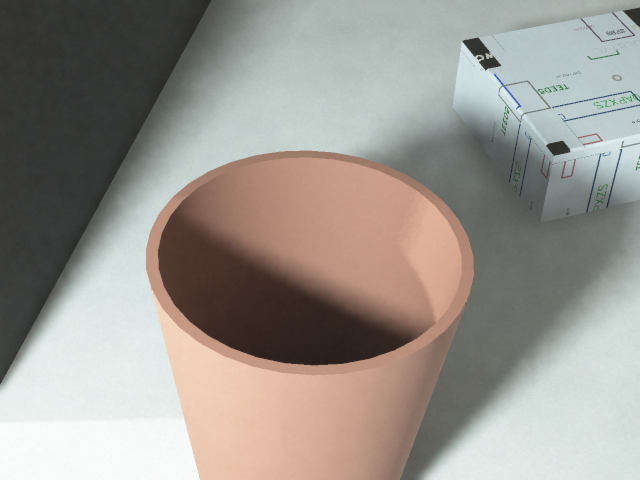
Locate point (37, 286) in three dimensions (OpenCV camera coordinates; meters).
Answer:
(-0.090, 0.015, 0.427)

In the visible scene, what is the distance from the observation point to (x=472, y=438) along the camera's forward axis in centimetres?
40.3

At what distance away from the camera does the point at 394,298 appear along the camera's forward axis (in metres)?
0.371

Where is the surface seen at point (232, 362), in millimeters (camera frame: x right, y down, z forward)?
(-20, 28, 304)

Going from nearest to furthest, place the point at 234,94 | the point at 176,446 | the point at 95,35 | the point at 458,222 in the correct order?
the point at 458,222, the point at 176,446, the point at 95,35, the point at 234,94

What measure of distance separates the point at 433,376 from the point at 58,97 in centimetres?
15.7

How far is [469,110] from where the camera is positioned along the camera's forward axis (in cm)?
51.2

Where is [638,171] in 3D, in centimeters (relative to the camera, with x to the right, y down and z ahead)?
(11.4, -2.5, 47.8)

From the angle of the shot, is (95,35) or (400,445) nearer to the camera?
(400,445)

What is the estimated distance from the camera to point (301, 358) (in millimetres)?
397

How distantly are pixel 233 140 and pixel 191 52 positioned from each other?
6.1 centimetres

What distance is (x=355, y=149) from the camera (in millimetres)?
504

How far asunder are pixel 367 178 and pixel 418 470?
0.093 m

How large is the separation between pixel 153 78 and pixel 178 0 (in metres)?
0.036

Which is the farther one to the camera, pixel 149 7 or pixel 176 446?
pixel 149 7

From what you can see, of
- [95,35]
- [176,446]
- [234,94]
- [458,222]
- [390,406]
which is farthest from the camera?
[234,94]

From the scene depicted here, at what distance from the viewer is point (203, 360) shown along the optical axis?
1.021 feet

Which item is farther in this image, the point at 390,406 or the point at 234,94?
the point at 234,94

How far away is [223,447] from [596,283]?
0.172 metres

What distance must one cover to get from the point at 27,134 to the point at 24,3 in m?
0.041

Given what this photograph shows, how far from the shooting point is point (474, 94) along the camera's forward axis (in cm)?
50.5

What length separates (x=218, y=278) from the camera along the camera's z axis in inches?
14.48

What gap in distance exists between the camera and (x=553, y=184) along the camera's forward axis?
46.5 centimetres
